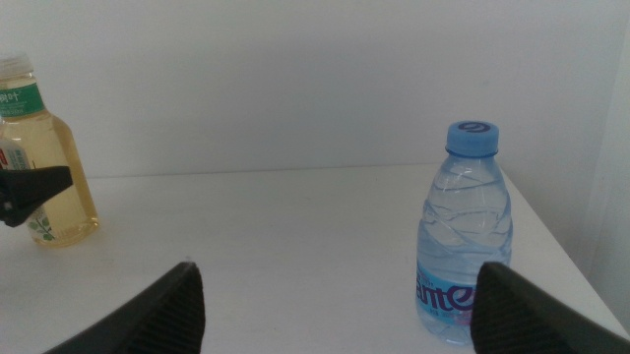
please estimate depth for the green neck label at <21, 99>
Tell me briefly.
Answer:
Roughly 17.2 inches.
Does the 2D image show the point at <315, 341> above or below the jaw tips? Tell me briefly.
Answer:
In the 2D image, the point at <315, 341> is below the jaw tips.
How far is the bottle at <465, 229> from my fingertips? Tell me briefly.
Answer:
Roughly 7.6 inches.
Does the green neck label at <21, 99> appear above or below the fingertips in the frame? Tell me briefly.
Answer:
The green neck label at <21, 99> appears above the fingertips in the frame.
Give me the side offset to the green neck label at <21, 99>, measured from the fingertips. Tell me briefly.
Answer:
11.6 inches to the left or so.
